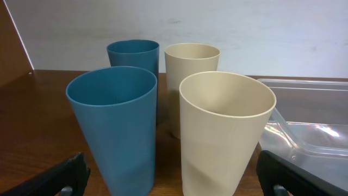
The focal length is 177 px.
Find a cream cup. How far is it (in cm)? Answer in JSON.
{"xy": [223, 133], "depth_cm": 14.0}
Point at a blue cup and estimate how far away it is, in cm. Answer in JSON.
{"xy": [115, 128], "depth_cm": 16.1}
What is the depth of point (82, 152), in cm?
31.9
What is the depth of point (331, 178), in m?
0.276
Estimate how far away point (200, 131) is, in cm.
14.8
